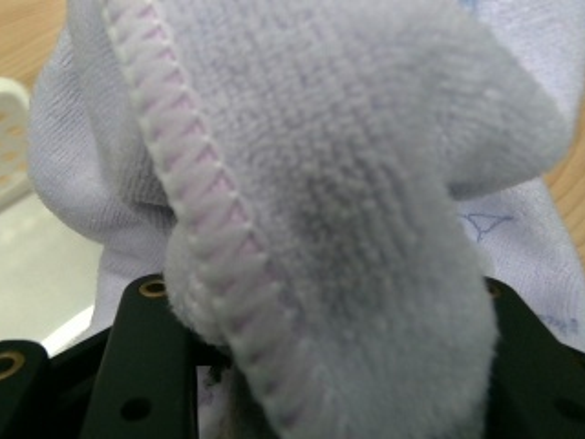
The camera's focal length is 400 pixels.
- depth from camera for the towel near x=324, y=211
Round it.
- 6 centimetres or so.
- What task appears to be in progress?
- Gripping or handling a cloth.
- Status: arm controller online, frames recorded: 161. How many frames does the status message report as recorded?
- 161 frames.
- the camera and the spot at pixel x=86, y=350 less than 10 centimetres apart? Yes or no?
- Yes.
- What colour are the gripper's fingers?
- The gripper's fingers are black.
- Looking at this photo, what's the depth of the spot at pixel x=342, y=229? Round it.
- It's 6 centimetres away.
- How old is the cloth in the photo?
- The age of the cloth cannot be determined from the photo.
